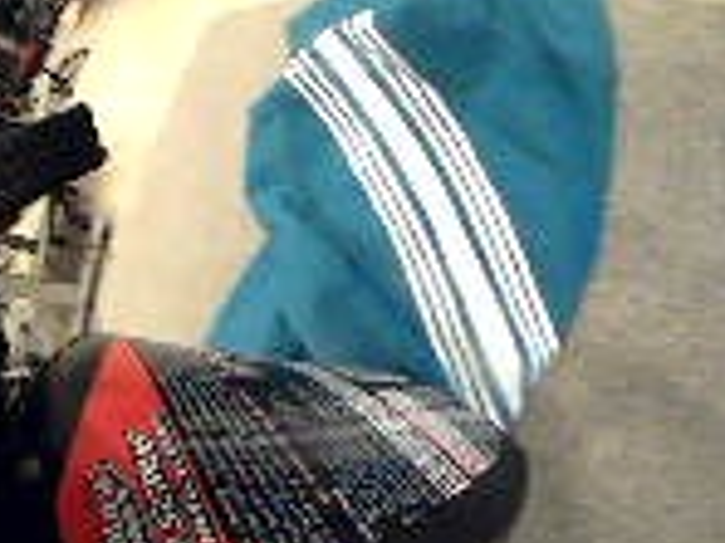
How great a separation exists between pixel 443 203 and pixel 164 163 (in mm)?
357

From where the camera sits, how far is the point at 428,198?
207 millimetres

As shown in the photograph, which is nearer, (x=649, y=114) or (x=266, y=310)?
(x=649, y=114)

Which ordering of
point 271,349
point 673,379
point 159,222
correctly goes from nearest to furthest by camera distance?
point 673,379 → point 271,349 → point 159,222

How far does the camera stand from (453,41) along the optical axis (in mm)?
158

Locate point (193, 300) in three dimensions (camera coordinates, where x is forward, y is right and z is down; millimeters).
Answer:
(339, -161, 32)

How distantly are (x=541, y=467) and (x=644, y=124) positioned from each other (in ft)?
0.705

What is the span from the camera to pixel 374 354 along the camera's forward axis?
0.678 feet

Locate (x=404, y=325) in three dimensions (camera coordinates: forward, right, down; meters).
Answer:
(0.206, 0.023, 0.030)

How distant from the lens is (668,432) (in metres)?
0.164

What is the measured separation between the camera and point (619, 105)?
18.5 cm

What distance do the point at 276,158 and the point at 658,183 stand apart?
0.243m

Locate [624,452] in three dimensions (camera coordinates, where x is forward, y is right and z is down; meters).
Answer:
(0.174, 0.146, 0.110)

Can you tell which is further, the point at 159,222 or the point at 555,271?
the point at 159,222

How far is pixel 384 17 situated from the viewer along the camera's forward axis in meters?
0.161

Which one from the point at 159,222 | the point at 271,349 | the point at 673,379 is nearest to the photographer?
the point at 673,379

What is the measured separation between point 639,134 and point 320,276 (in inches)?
8.31

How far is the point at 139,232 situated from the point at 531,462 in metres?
0.447

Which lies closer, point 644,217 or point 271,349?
point 644,217

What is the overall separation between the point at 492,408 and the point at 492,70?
6.92 inches

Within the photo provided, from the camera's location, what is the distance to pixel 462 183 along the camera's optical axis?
197 mm

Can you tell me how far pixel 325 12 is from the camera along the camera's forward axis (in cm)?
28.8

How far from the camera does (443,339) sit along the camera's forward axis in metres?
0.199
